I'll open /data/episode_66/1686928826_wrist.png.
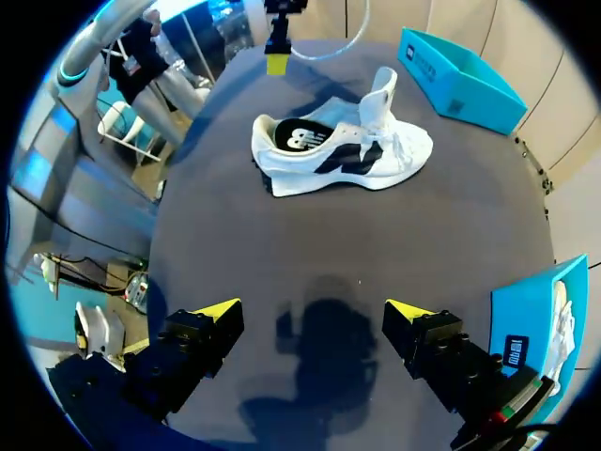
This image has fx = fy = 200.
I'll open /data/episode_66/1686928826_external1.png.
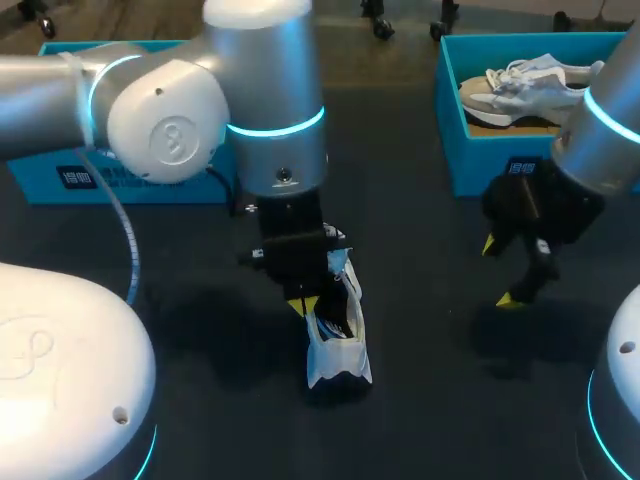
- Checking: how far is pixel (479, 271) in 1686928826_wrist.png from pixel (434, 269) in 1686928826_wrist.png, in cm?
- Approximately 10.0 cm
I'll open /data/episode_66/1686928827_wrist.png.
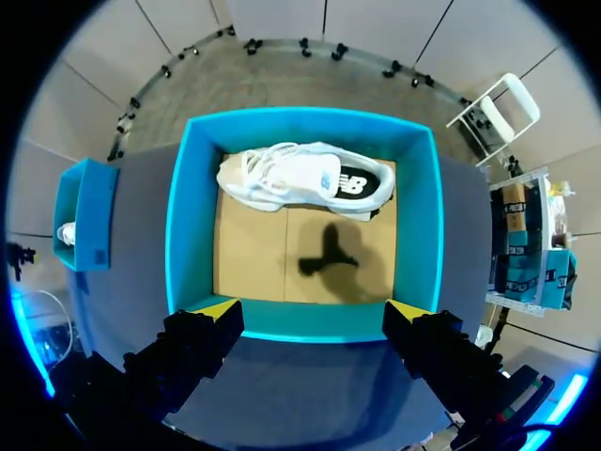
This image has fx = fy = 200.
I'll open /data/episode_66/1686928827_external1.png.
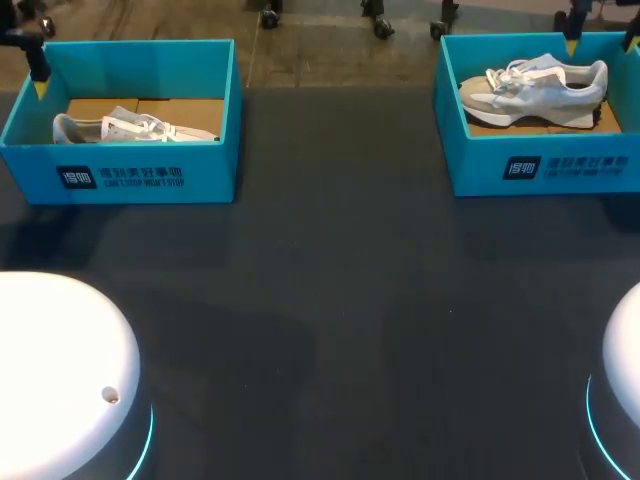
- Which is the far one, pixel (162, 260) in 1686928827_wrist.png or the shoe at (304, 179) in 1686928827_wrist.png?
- Pixel (162, 260) in 1686928827_wrist.png
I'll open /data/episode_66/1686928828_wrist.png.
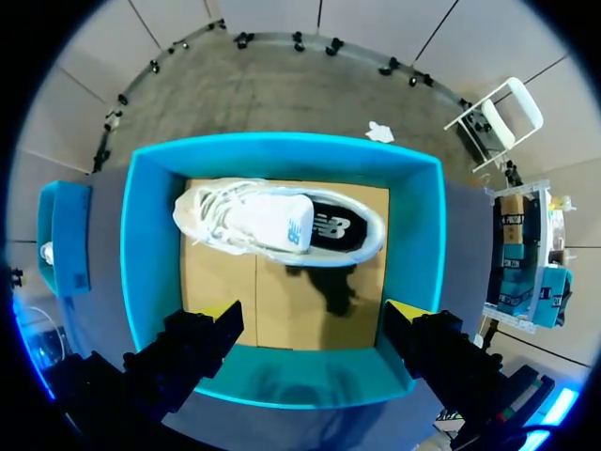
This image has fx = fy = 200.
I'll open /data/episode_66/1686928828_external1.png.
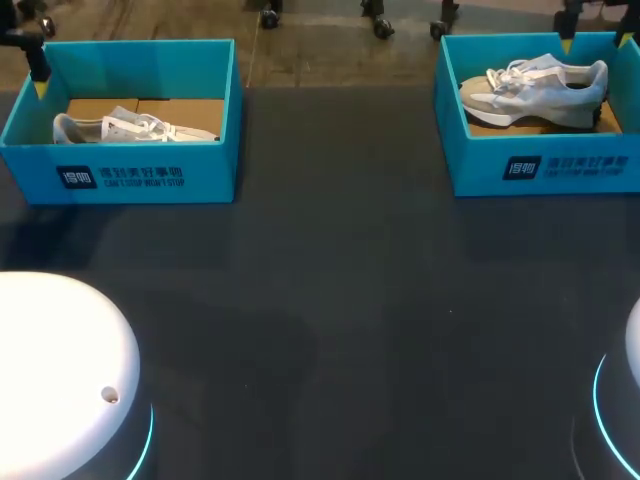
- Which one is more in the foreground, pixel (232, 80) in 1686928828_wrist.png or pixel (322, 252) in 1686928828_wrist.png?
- Pixel (322, 252) in 1686928828_wrist.png
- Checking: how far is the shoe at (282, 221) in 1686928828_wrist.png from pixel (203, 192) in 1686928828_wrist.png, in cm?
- Approximately 10.7 cm
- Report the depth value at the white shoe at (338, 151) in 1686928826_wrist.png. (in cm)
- Approximately 23.2 cm
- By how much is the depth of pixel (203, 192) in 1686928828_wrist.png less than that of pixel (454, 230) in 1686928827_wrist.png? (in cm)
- 15.9 cm
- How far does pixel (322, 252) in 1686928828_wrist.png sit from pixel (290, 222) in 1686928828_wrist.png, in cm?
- Approximately 5.8 cm
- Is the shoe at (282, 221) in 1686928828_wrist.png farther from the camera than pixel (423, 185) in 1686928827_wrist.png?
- No
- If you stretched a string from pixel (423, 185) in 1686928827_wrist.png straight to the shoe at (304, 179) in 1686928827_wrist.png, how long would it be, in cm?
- Approximately 18.2 cm
